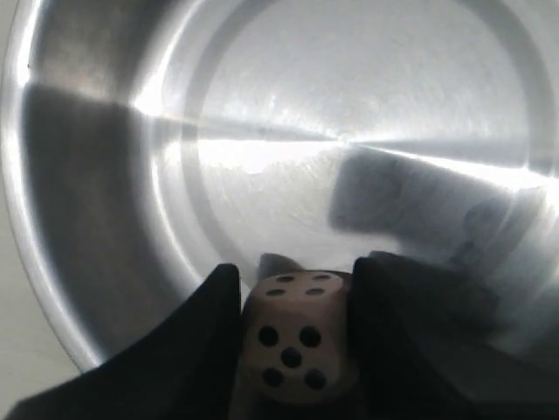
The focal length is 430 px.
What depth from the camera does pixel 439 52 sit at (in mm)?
127

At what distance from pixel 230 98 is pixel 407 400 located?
106mm

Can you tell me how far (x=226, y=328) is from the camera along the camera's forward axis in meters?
0.098

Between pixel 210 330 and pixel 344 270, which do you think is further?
pixel 344 270

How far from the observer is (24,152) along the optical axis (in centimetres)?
12.1

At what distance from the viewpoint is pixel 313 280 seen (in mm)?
120

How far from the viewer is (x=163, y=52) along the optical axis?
0.147m

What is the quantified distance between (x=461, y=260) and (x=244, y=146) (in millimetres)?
76

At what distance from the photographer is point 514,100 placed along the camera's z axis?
12.2 cm

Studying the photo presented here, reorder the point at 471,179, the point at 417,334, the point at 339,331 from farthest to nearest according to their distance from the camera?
the point at 471,179
the point at 339,331
the point at 417,334

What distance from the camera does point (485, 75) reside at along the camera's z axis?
0.407 ft

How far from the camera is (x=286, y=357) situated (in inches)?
4.14

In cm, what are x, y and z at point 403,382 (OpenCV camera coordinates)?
(2.1, 3.2, 7.4)

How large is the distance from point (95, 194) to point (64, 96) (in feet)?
0.101

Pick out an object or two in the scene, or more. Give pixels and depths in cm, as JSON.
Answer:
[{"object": "die", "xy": [295, 338], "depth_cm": 10.4}]

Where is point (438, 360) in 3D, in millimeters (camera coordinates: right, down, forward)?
(24, 26, 67)
